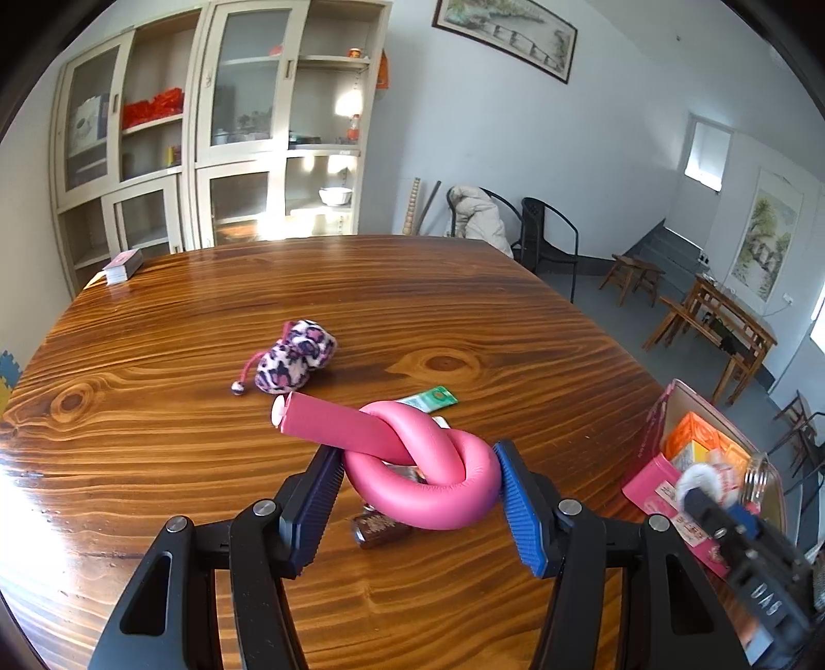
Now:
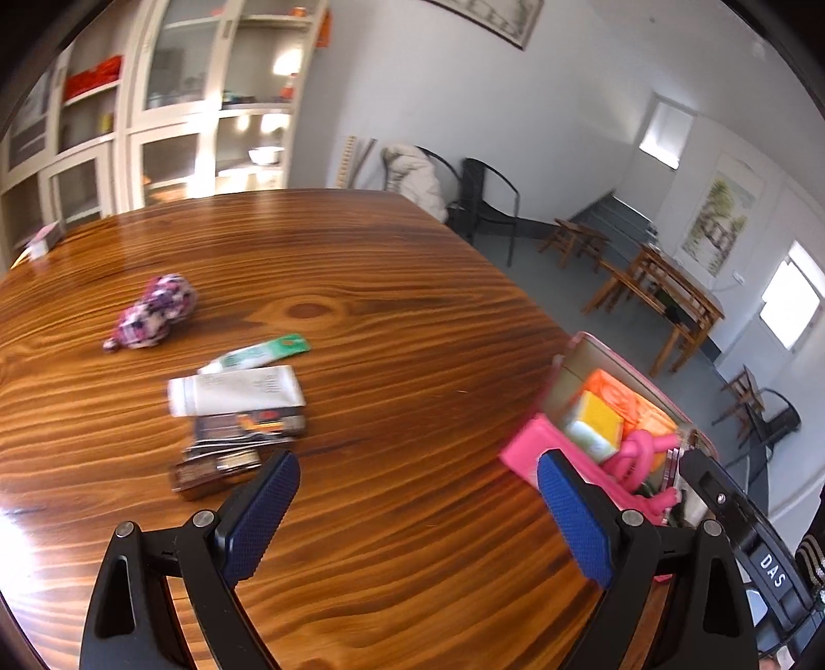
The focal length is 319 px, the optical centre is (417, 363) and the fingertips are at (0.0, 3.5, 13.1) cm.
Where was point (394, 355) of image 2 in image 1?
[530, 406]
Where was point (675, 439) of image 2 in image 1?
[749, 469]
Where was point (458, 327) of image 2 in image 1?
[573, 377]
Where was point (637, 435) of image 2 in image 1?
[722, 467]
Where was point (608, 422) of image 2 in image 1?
[701, 457]
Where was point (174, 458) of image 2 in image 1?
[348, 508]
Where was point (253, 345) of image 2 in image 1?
[406, 397]
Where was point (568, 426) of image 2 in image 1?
[674, 463]
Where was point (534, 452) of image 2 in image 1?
[653, 485]
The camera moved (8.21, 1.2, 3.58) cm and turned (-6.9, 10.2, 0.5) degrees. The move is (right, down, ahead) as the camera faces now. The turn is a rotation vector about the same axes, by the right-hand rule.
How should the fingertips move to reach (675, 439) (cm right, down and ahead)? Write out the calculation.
In image 1: (749, 469)
Lens distortion: too large to triangulate
Depth by eye ≈ 20.8 cm
Right of the camera ≈ 23.0 cm
Down from the camera ≈ 6.8 cm
Offset = (right, down, depth) − fingertips = (23.0, 6.8, 20.8) − (0.0, 3.5, 13.1) = (23.0, 3.3, 7.7) cm
Would the fingertips close on that exact spot? no
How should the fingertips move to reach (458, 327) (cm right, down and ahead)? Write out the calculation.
In image 1: (573, 377)
Lens distortion: too large to triangulate
Depth by eye ≈ 36.1 cm
Right of the camera = (x − centre x) × depth / focal length = (458 − 417) × 36.1 / 319 = 4.6 cm
Down from the camera = (y − centre y) × depth / focal length = (327 − 363) × 36.1 / 319 = -4.1 cm
Offset = (right, down, depth) − fingertips = (4.6, -4.1, 36.1) − (0.0, 3.5, 13.1) = (4.6, -7.6, 23.0) cm
Would the fingertips close on that exact spot? no
